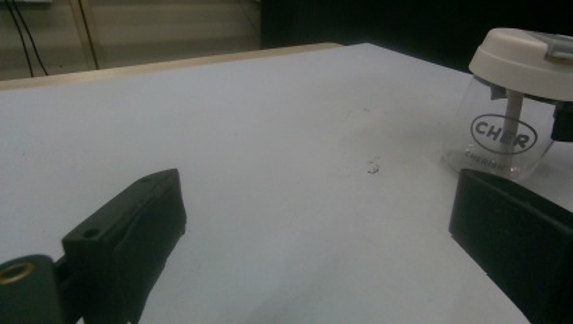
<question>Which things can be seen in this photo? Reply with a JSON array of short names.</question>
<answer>["clear container with a white lid", "white tabletop", "two dark gripper fingers", "dark cables"]</answer>
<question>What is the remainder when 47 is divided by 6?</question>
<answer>The remainder is 5</answer>
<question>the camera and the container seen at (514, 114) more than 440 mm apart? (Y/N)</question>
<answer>N</answer>
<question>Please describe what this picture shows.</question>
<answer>Two dark gripper fingers reach over a white tabletop, with a clear, white-lidded container standing at the right.</answer>
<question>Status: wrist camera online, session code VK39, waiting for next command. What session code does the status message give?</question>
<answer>VK39</answer>
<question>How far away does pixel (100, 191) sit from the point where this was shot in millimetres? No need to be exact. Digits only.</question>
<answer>201</answer>
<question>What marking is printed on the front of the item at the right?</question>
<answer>It has the letters CHER inside an oval outline.</answer>
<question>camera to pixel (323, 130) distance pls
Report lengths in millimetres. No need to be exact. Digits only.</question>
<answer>307</answer>
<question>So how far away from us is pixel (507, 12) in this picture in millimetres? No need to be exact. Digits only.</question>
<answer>585</answer>
